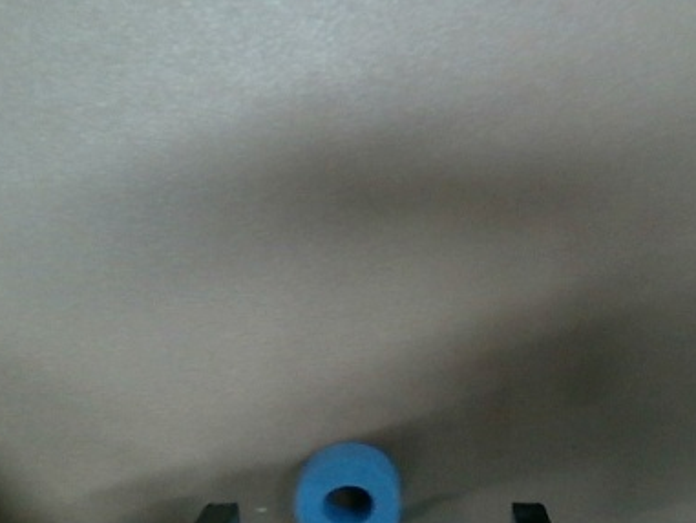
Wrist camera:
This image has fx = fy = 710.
How far from the camera would you say pixel column 214, row 485 is?
A) 0.293 metres
B) 0.057 metres
C) 0.098 metres
D) 0.169 metres
=> D
How far from the camera would you say pixel column 559, row 414 is?
A) 0.034 metres
B) 0.161 metres
C) 0.057 metres
D) 0.096 metres
=> B
How far from the camera would you say pixel column 284, row 169 is?
A) 0.152 metres
B) 0.288 metres
=> A
How far from the camera would you say pixel column 298, row 17 is?
A) 0.460 metres
B) 0.145 metres
C) 0.213 metres
D) 0.313 metres
=> B
How far from the camera would you say pixel column 503, row 117 is?
A) 0.589 metres
B) 0.294 metres
C) 0.147 metres
=> C
How far from the camera would you say pixel column 494, row 90 is?
A) 0.146 metres
B) 0.067 metres
C) 0.316 metres
=> A
Pixel column 55, row 222 is how far from the camera?
A) 0.158 metres
B) 0.316 metres
C) 0.079 metres
=> A
Pixel column 503, row 117 and pixel column 214, row 485: distance?
A) 0.479 metres
B) 0.051 metres
C) 0.226 metres
D) 0.107 metres
=> D
